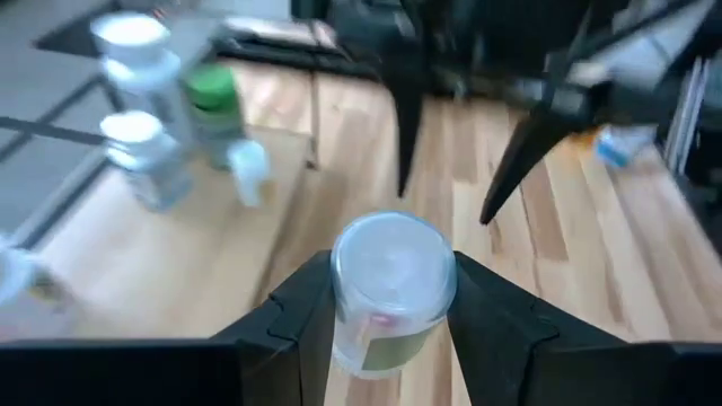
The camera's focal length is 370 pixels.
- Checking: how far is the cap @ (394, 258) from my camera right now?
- 3.8 inches
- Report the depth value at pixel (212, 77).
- 13.4 inches
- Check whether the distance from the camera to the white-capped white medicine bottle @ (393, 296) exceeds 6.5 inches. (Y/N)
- N
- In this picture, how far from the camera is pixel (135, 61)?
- 12.6 inches
